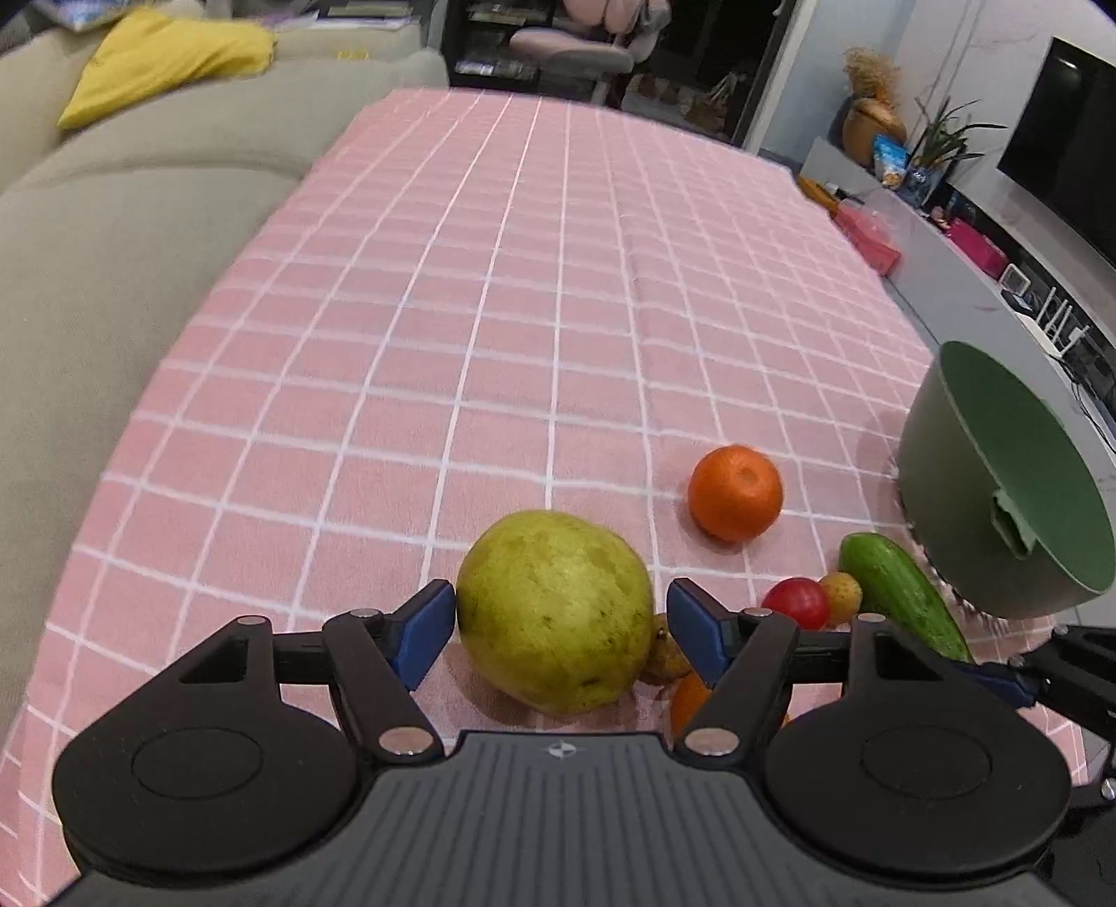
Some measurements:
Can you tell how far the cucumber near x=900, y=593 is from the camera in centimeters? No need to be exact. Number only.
19

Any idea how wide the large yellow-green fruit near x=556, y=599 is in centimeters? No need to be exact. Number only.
6

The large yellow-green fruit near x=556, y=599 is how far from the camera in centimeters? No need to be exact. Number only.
13

